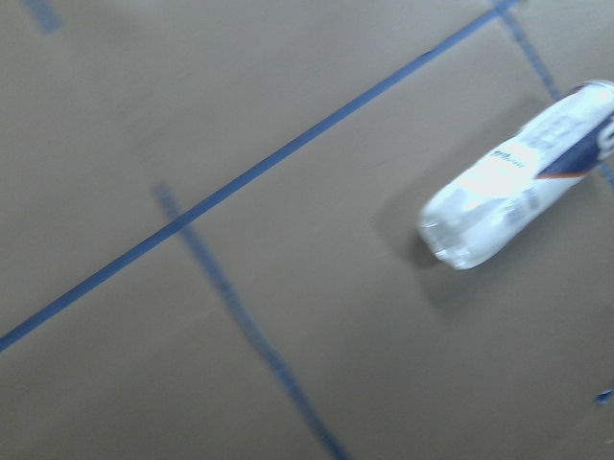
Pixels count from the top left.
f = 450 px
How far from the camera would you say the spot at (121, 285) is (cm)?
around 38.9 cm

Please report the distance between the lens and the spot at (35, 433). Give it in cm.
around 36.6 cm

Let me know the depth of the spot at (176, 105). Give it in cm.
around 41.1 cm

